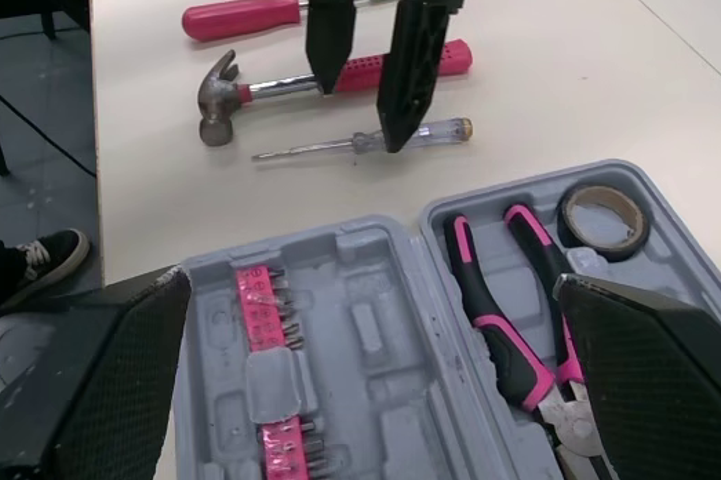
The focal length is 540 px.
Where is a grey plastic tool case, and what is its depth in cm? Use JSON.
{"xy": [450, 479], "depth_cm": 20.2}
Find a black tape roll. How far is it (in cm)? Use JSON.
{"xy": [615, 200], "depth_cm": 26.7}
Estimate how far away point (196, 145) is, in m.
0.34
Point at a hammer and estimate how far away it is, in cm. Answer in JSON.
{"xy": [222, 97], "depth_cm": 33.5}
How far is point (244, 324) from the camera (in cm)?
25.1
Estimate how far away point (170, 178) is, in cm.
32.1
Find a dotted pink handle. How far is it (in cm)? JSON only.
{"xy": [257, 14], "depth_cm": 38.2}
